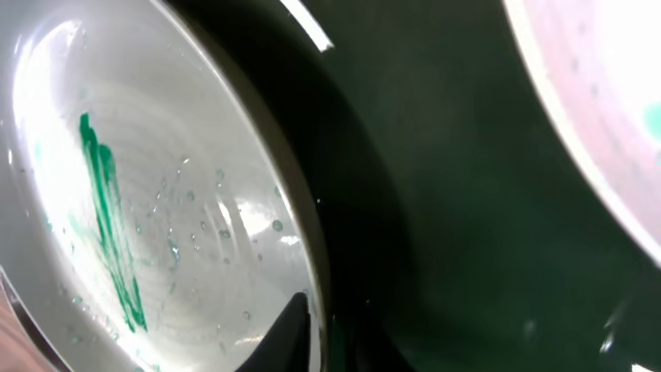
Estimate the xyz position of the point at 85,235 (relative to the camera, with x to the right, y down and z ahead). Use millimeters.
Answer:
(-118, 25, 162)

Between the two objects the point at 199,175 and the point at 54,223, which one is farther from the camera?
the point at 54,223

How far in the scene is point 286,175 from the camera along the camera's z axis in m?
0.089

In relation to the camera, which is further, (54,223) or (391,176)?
(54,223)

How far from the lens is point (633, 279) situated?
0.065 meters

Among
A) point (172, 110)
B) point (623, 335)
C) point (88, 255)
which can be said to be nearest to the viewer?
point (623, 335)

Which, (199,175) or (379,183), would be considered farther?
(199,175)

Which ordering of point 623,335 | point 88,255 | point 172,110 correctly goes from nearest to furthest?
point 623,335
point 172,110
point 88,255

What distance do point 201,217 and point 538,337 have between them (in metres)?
0.103

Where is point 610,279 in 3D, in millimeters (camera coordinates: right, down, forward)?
(57, 19, 67)

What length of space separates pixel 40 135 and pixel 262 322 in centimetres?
13.5

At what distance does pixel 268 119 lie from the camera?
0.090 metres

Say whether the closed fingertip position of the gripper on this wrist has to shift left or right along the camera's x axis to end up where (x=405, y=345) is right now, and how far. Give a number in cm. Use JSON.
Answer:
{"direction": "right", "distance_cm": 2.2}

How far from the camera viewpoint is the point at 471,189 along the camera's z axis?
7.4 cm

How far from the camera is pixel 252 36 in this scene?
0.284 ft

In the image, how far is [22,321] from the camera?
7.59 inches

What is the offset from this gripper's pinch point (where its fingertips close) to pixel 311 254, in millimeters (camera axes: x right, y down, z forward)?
(-4, -17, -9)

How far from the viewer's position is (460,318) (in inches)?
3.33

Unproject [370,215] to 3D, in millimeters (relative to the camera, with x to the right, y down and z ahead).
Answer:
(11, 8, 87)

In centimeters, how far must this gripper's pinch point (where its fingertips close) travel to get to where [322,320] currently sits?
1.1

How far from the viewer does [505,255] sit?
0.075 m

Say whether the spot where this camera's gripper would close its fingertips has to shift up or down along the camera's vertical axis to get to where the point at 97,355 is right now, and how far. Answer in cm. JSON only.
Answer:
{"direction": "down", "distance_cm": 5.7}

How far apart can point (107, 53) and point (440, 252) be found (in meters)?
0.121

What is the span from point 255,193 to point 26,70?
122 millimetres

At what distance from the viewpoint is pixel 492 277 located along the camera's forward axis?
0.077 meters

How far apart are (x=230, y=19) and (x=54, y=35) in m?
0.083

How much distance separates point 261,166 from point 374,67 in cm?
4.2
